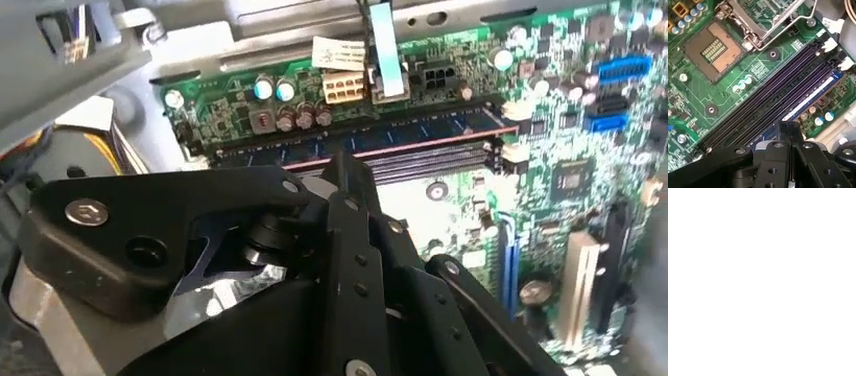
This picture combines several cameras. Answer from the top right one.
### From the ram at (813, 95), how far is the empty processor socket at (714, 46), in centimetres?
It comes to 9 centimetres.

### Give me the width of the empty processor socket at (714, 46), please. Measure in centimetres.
Approximately 4 centimetres.

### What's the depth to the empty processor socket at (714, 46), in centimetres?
About 21 centimetres.

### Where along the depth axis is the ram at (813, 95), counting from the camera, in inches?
Somewhere near 7 inches.

